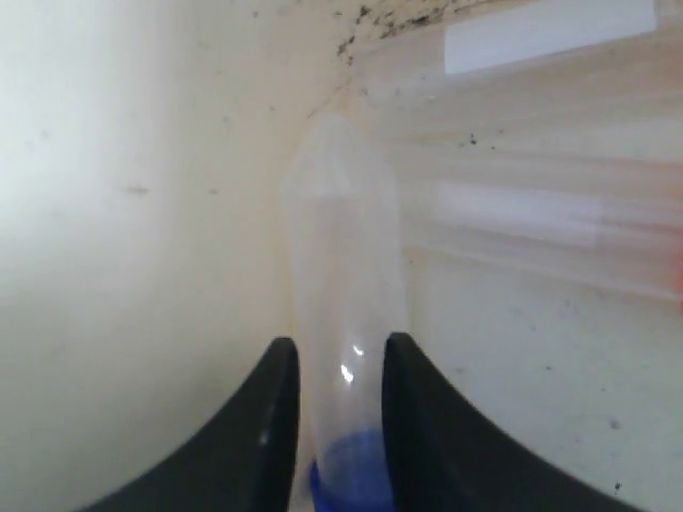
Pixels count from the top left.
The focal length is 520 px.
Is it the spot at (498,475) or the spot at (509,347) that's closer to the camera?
Looks like the spot at (498,475).
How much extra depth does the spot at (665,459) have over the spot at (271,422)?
Roughly 5.2 cm.
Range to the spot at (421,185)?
I'd estimate 15.2 cm.
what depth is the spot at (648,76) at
That's 13.0 cm.
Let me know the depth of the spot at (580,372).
Approximately 13.9 cm.
